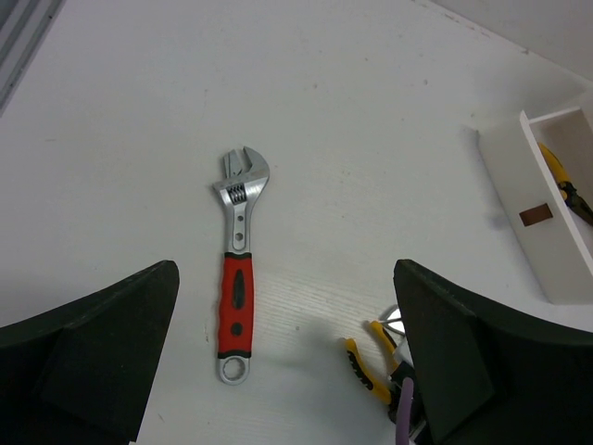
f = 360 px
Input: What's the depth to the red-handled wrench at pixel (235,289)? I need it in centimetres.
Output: Roughly 37.1cm from the viewpoint.
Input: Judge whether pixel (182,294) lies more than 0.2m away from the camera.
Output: Yes
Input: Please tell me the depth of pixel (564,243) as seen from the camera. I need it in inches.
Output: 18.1in, roughly.
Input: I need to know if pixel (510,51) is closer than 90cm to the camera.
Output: Yes
